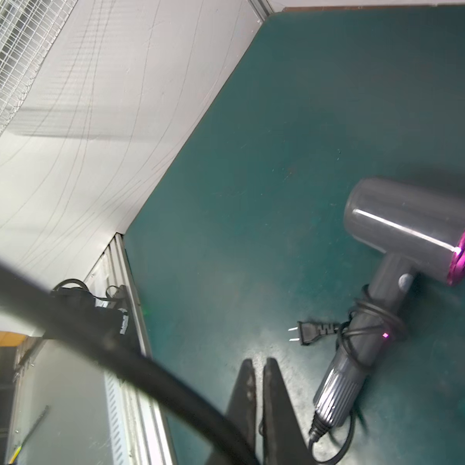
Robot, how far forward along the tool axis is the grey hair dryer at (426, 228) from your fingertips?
14.8 cm
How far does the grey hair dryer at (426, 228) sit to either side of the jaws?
15.1 cm to the right
